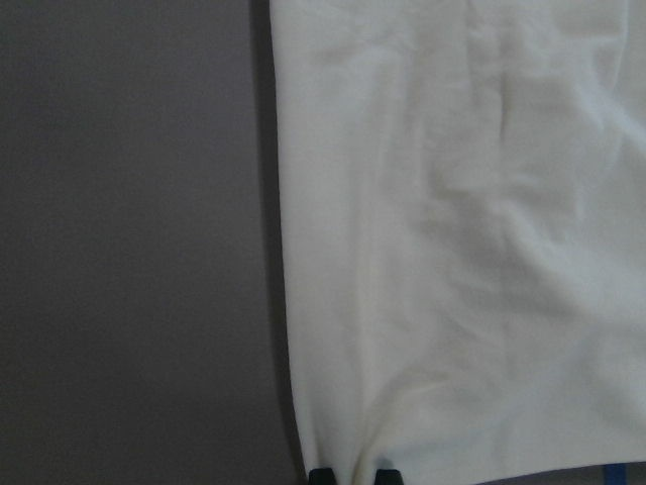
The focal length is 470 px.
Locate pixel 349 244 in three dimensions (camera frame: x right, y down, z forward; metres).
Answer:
(0.009, 0.000, 0.167)

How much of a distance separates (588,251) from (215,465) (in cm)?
16.2

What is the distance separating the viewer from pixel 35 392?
14.1cm

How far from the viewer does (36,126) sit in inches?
5.99

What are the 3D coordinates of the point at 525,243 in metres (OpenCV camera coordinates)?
(0.076, -0.001, 0.178)

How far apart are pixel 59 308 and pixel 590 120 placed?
0.692 feet

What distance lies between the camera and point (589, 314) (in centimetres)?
17.7

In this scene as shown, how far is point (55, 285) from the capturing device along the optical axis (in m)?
0.147

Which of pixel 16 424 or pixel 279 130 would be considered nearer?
pixel 16 424

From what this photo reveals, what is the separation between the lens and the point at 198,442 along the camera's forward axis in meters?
0.150

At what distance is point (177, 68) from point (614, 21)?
184 millimetres

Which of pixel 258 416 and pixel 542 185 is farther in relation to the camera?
pixel 542 185

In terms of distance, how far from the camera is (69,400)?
0.469 ft

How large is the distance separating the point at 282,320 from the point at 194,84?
89 mm

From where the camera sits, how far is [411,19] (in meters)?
0.186

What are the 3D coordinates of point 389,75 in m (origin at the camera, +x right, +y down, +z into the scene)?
(0.025, -0.065, 0.180)

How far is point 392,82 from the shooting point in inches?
7.10

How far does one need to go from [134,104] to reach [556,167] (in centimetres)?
16.0

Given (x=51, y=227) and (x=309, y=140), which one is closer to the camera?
(x=51, y=227)

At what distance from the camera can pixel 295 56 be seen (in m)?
0.172

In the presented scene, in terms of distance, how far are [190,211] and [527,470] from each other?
0.153 meters
